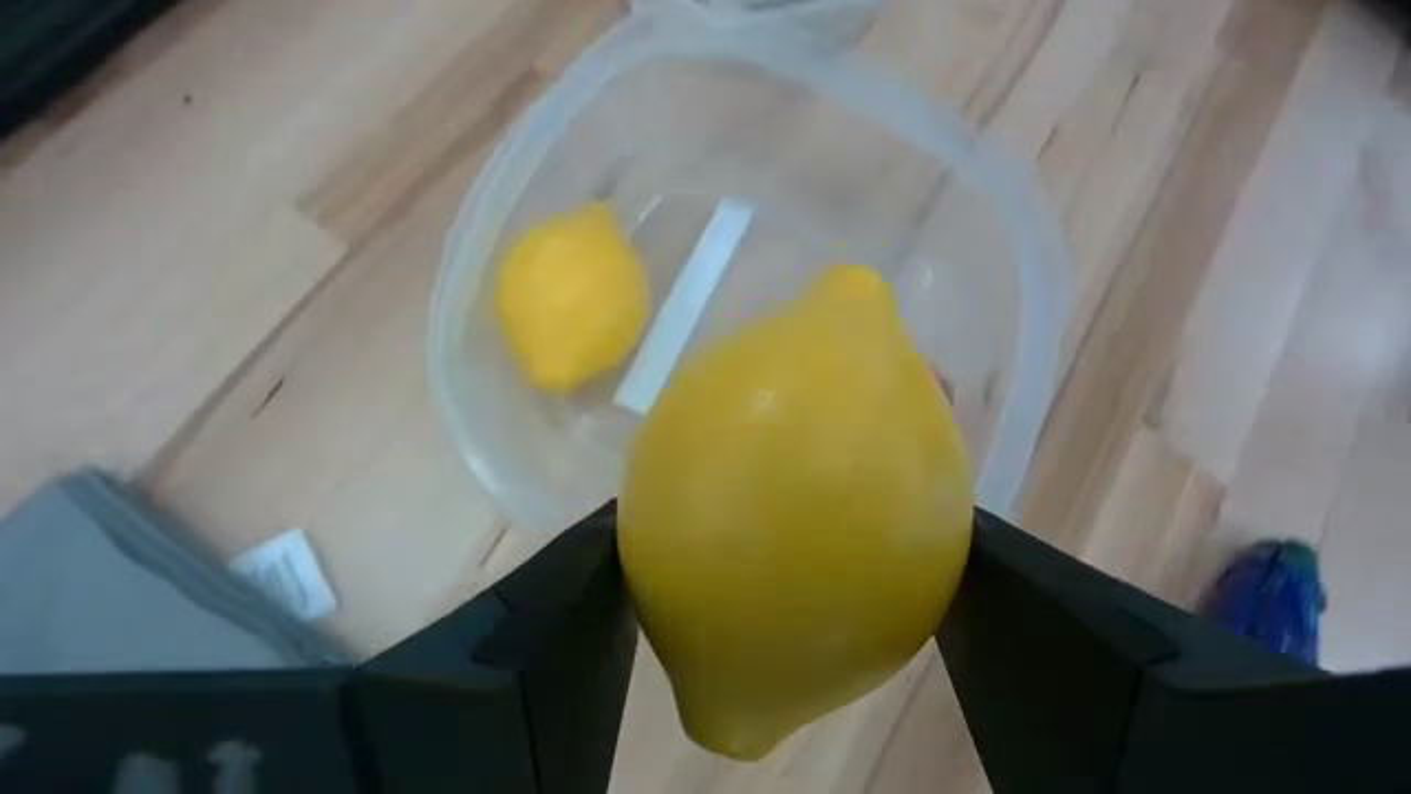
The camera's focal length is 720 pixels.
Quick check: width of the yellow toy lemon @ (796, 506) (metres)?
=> I'd say 0.042 metres.
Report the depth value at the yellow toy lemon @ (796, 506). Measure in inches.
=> Approximately 2.9 inches.
